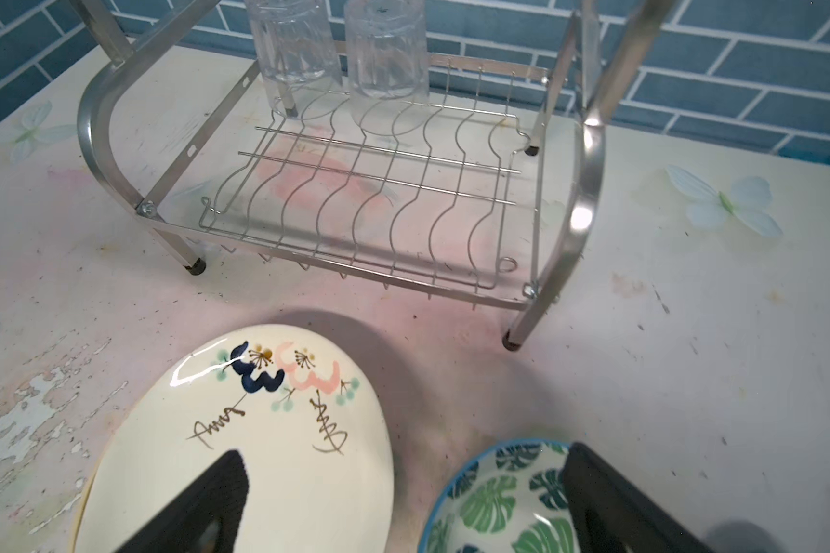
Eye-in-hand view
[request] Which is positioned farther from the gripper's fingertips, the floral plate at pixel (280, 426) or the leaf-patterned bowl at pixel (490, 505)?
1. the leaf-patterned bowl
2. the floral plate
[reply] 2
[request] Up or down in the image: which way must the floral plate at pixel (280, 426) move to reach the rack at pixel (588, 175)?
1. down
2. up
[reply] 2
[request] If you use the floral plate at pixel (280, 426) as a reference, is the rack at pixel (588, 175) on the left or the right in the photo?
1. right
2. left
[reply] 1
